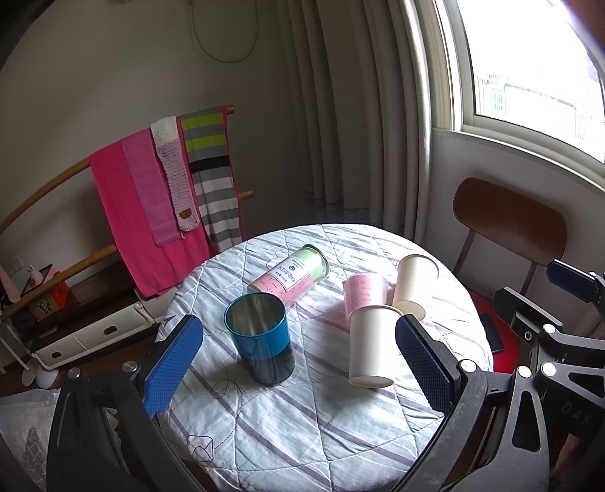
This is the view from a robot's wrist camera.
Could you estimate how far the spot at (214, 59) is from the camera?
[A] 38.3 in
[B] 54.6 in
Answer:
A
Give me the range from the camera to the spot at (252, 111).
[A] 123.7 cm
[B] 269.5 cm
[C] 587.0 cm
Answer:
A
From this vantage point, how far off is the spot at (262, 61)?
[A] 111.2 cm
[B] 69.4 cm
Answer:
A
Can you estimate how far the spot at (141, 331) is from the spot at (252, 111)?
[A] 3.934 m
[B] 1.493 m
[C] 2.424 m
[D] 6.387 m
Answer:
B
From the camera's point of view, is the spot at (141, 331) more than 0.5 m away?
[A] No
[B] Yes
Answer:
B
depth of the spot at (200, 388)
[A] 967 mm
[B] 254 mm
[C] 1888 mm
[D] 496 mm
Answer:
B
